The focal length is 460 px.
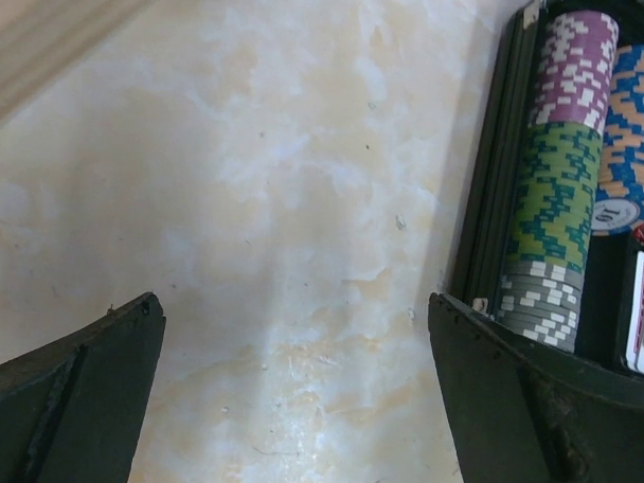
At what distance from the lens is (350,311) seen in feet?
0.72

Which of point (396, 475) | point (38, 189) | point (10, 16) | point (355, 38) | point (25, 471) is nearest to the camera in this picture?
point (25, 471)

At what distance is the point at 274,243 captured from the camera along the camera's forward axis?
210mm

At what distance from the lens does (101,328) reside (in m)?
0.11

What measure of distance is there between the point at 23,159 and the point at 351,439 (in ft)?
0.61

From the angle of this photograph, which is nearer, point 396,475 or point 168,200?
point 168,200

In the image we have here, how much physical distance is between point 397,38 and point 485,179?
0.297 feet

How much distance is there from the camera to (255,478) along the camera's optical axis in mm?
193

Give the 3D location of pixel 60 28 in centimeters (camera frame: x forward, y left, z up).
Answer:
(15.4, 9.1, 7.5)

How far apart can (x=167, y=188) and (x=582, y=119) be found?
0.663 feet

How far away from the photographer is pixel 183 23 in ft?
0.67

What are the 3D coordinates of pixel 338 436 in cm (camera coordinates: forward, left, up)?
(21.0, -0.7, -9.0)

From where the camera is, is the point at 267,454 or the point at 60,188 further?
the point at 267,454

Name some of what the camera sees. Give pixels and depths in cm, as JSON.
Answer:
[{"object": "case", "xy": [481, 203], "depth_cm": 24.1}]

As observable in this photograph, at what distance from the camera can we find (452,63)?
10.52 inches

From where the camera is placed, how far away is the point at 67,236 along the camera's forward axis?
175 millimetres

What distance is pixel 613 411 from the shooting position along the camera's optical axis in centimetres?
6.5

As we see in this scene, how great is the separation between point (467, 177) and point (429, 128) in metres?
0.04
